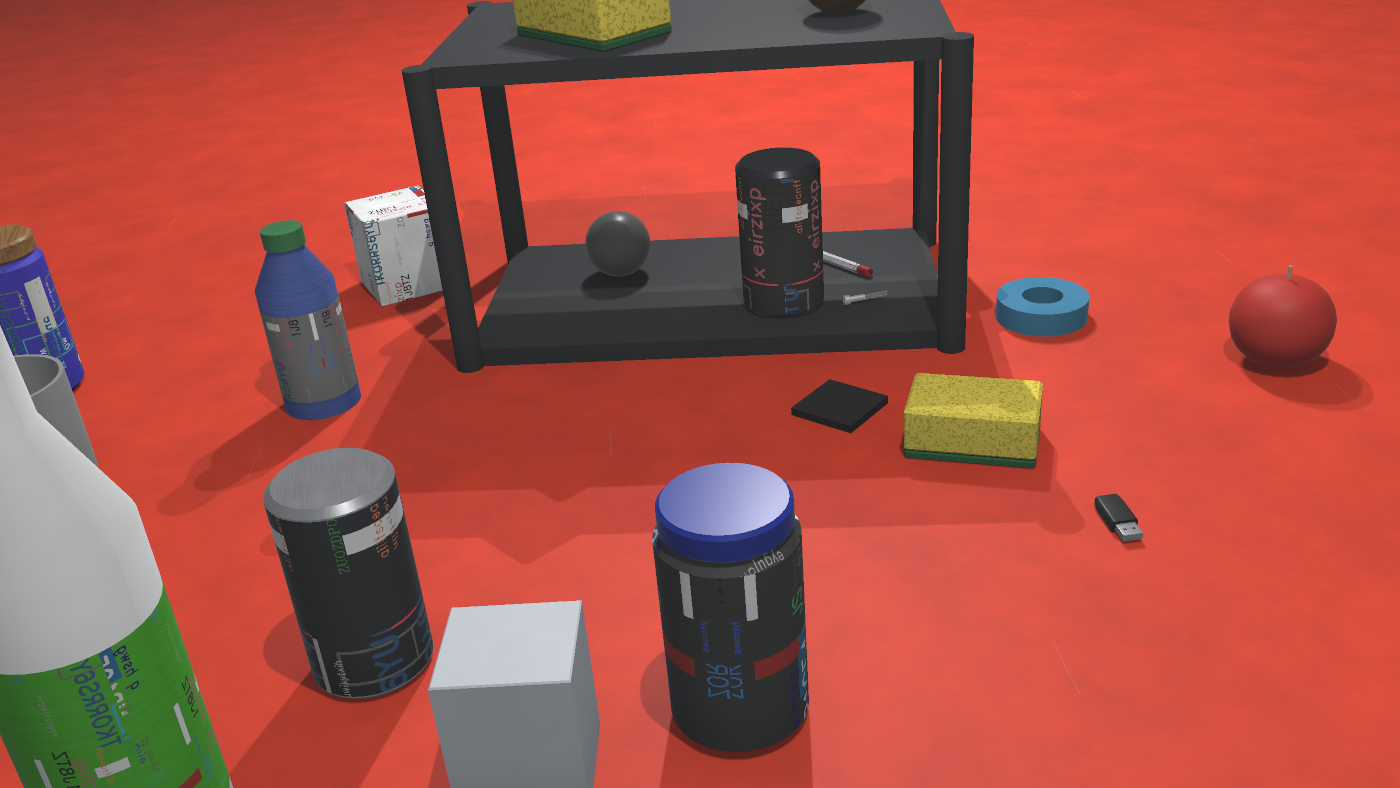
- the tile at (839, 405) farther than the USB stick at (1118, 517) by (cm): 14.8
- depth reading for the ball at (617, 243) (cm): 108.4
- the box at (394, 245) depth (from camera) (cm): 112.2
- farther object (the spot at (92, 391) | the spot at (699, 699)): spot at (92, 391)
